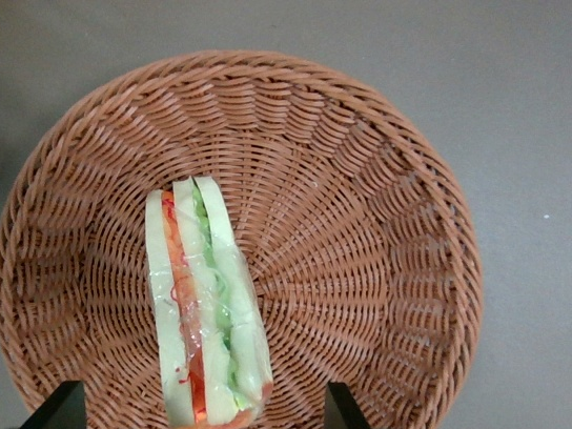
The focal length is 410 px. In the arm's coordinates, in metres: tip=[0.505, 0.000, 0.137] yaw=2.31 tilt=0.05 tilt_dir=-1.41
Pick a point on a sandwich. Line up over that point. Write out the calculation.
Sandwich: at (212, 346)
Where the gripper would land: (214, 364)
Error right in the image ≈ -0.001 m
Error up in the image ≈ 0.006 m
Image right, in the arm's axes = (cos(yaw), sin(yaw)) = (cos(2.31), sin(2.31)) = (-0.674, 0.739)
Image up, in the arm's axes = (-sin(yaw), cos(yaw)) = (-0.739, -0.674)
Move = error right × image right + error up × image up = -0.001 × (-0.674, 0.739) + 0.006 × (-0.739, -0.674) = (-0.004, -0.005) m
Target = tip + move = (0.505, 0.000) + (-0.004, -0.005) = (0.501, -0.005) m
Length of the move = √((-0.004)² + (-0.005)²) = 0.006 m
Lined up already (within 0.02 m)? 0.006 < 0.02, so yes
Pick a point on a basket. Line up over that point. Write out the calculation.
Basket: at (348, 210)
Where the gripper would land: (214, 364)
Error right in the image ≈ 0.081 m
Error up in the image ≈ 0.067 m
Image right, in the arm's axes = (cos(yaw), sin(yaw)) = (cos(2.31), sin(2.31)) = (-0.674, 0.739)
Image up, in the arm's axes = (-sin(yaw), cos(yaw)) = (-0.739, -0.674)
Move = error right × image right + error up × image up = 0.081 × (-0.674, 0.739) + 0.067 × (-0.739, -0.674) = (-0.104, 0.015) m
Target = tip + move = (0.505, 0.000) + (-0.104, 0.015) = (0.401, 0.015) m
Length of the move = √((-0.104)² + 0.015²) = 0.105 m
Lined up already (within 0.02 m)? 0.105 ≥ 0.02, so no
